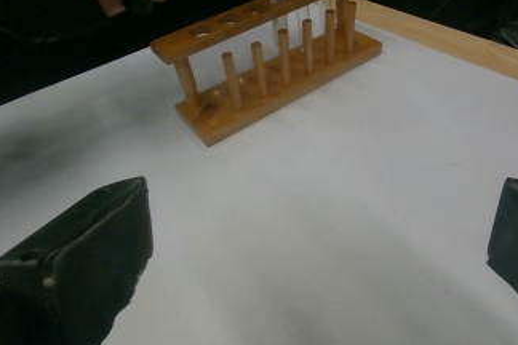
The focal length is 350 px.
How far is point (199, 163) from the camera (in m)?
0.320
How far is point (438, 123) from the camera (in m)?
0.324
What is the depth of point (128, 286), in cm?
7.7
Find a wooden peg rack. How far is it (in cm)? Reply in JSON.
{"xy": [221, 109], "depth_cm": 34.7}
